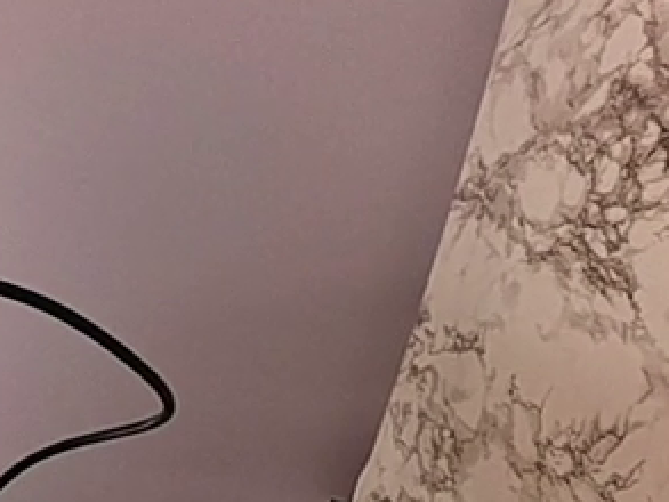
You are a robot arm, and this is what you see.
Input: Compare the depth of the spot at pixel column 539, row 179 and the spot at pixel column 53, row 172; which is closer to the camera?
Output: spot at pixel column 539, row 179
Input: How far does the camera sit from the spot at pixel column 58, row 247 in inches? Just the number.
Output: 29.7
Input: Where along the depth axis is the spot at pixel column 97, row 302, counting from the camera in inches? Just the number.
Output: 30.1
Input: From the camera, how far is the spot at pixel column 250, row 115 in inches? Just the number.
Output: 30.8
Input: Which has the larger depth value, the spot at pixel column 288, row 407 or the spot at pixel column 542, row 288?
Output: spot at pixel column 288, row 407
